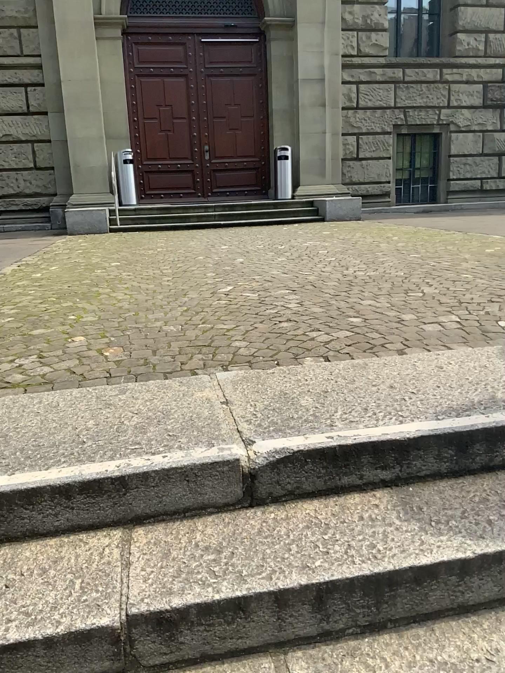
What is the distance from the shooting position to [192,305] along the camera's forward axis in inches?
136

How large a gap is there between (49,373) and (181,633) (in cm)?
137

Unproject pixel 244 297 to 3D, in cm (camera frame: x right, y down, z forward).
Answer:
(-4, -21, 362)

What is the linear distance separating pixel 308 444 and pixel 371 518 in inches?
9.7

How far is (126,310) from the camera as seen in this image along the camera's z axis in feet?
11.1

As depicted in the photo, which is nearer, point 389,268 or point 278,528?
point 278,528

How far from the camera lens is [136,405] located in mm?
1896

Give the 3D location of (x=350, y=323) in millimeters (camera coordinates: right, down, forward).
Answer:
(508, -30, 2891)

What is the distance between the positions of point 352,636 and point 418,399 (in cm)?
84

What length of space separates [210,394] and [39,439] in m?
0.57

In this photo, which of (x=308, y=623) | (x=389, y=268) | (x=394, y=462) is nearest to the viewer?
(x=308, y=623)

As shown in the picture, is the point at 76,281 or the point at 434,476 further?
the point at 76,281

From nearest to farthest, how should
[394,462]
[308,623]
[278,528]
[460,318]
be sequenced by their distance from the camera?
[308,623], [278,528], [394,462], [460,318]

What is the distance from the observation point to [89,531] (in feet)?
4.71

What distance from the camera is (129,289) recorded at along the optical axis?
4.06 meters

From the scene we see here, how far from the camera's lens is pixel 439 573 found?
1236mm

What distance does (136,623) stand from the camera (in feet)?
3.73

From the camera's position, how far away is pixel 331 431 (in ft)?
5.32

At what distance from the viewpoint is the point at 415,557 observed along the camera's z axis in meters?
1.28

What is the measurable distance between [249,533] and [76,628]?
0.45 metres

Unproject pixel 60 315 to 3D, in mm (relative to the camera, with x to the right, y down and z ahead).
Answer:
(-1129, -81, 3309)

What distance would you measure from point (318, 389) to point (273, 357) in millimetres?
416

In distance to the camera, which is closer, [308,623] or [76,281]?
[308,623]
